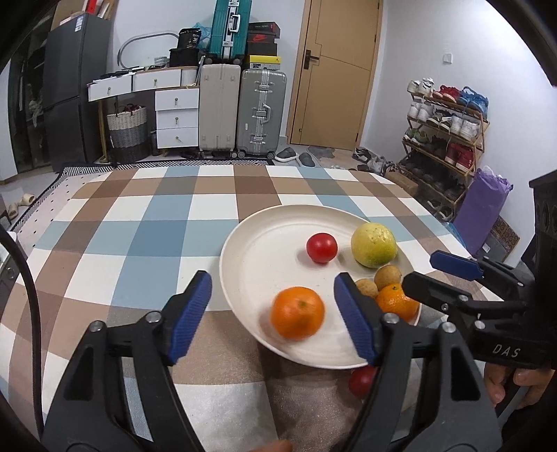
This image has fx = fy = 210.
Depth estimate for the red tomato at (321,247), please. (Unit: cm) 20.8 cm.
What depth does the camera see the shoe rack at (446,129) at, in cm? Around 105.3 cm.
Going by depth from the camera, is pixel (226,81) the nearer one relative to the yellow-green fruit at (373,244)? no
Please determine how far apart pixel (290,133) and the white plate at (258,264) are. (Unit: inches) I'd say 96.9 in.
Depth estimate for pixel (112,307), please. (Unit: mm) Looks like 144 mm.
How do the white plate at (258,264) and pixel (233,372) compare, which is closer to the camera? The closer one is pixel (233,372).
